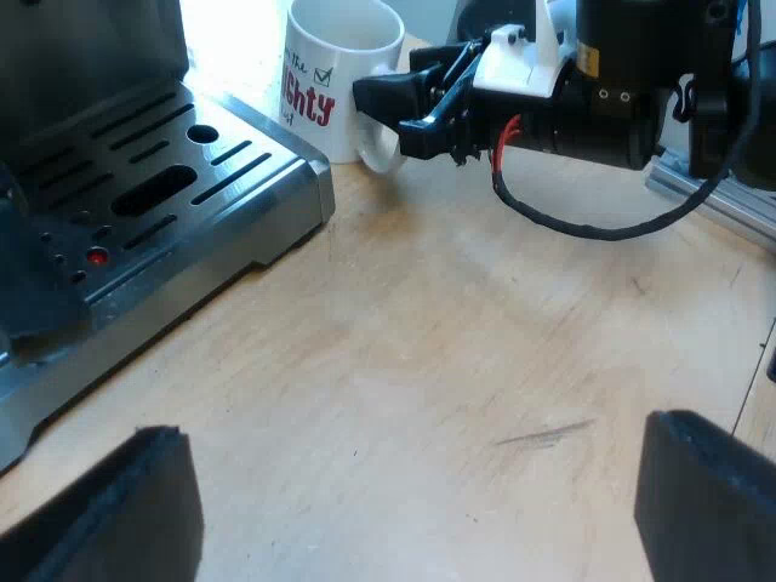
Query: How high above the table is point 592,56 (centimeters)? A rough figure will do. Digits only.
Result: 18
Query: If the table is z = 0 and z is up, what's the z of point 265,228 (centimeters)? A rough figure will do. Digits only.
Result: 4
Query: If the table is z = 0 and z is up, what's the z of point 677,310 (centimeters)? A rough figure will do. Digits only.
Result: 0
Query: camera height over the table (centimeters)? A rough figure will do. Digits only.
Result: 35
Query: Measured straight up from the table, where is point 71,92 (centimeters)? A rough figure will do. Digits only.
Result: 8
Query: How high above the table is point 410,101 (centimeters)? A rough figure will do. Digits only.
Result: 10
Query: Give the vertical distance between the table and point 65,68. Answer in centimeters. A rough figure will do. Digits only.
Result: 10
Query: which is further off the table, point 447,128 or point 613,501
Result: point 447,128
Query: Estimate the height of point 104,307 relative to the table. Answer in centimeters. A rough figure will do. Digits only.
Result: 5
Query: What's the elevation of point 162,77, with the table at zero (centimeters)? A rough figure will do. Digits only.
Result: 6
